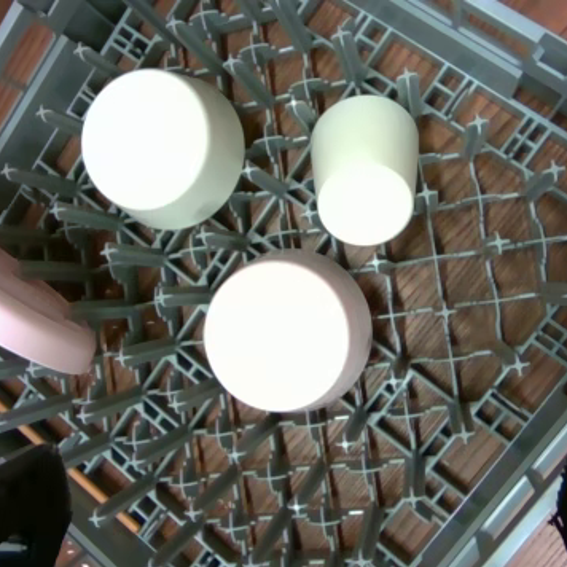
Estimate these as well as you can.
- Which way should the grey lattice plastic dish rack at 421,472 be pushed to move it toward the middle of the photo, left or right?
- left
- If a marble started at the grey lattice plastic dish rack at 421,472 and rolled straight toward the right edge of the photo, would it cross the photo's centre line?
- no
